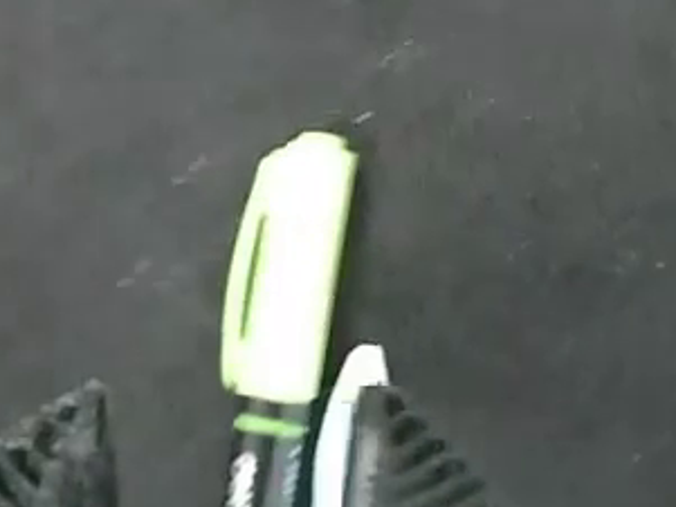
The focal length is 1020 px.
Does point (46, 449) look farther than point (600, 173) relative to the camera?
No

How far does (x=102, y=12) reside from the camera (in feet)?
0.559

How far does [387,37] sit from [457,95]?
0.049 ft

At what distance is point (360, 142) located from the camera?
17.3cm

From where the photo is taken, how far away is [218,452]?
170 millimetres

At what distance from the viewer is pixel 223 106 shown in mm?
171

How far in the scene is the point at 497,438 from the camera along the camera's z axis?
174 millimetres

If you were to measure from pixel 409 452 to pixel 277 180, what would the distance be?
0.064 meters

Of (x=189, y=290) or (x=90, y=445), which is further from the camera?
(x=189, y=290)

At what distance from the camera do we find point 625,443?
6.90 inches

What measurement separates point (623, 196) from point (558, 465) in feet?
0.149

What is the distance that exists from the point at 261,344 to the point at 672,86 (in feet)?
0.259

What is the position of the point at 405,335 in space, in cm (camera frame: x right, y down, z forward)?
(1.1, 1.4, 17.3)

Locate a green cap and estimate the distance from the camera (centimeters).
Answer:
(286, 263), 16.4 centimeters

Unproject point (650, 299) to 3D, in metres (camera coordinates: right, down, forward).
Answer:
(0.050, 0.008, 0.176)

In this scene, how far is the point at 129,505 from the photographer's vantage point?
6.64 inches

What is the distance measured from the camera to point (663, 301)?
0.578ft
